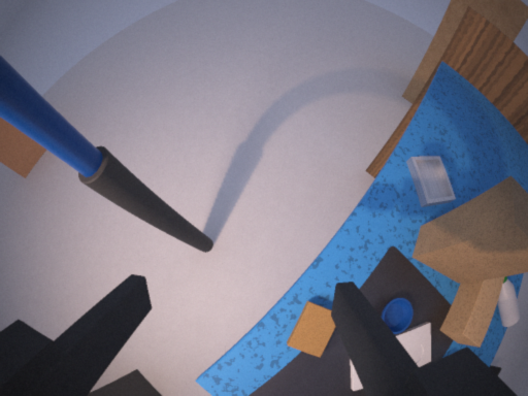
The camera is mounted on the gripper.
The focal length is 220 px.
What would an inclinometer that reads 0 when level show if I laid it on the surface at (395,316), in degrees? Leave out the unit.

1

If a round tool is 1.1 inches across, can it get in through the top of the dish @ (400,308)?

Yes.

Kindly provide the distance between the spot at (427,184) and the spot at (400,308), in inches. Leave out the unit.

9.1

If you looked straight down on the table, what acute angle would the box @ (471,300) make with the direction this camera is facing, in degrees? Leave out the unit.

43

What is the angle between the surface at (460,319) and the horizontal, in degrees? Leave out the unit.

90

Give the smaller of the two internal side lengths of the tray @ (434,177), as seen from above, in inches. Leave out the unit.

2.7

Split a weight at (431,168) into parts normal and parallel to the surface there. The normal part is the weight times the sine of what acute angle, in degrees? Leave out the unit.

89

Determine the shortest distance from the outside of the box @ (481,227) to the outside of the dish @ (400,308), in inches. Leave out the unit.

2.8

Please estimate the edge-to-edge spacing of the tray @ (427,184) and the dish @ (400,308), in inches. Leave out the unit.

6.6

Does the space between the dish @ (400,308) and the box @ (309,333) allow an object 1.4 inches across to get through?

Yes.

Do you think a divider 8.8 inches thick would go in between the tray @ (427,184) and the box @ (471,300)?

No.

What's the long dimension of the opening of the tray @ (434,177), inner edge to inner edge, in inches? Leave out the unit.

3.1

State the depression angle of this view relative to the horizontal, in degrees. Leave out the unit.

69

